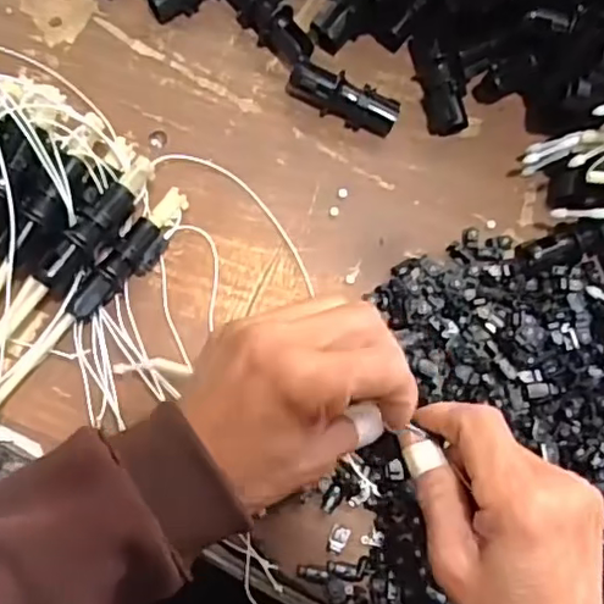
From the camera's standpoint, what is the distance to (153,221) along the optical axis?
39.9 centimetres

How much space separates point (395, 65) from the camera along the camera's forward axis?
45.3 cm

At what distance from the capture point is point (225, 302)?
403 mm

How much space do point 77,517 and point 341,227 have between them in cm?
23.7

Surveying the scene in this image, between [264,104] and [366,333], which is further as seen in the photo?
[264,104]

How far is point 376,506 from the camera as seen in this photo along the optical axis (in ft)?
1.24

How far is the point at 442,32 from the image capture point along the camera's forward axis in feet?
1.46

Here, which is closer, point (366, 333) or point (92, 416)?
point (366, 333)

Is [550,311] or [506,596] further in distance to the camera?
[550,311]

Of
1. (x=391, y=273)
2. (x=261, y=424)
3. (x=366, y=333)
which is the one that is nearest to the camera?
(x=261, y=424)

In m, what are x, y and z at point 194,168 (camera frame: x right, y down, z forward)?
(-0.063, -0.078, 0.421)

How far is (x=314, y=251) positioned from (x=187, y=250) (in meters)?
0.07

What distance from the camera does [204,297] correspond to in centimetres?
40.2

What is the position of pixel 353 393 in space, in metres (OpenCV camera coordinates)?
(0.019, 0.035, 0.270)

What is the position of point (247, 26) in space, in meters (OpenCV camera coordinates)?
(-0.034, -0.169, 0.446)

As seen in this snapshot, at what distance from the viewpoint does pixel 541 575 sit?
0.867 feet

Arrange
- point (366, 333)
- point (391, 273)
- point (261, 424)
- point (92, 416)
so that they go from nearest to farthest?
1. point (261, 424)
2. point (366, 333)
3. point (92, 416)
4. point (391, 273)

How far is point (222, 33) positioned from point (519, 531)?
33.5 cm

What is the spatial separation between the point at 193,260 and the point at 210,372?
14.0cm

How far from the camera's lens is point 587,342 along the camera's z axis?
1.323ft

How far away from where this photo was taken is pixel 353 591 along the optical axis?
0.37m

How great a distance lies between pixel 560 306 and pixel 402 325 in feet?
0.30

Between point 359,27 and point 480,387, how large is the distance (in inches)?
9.14
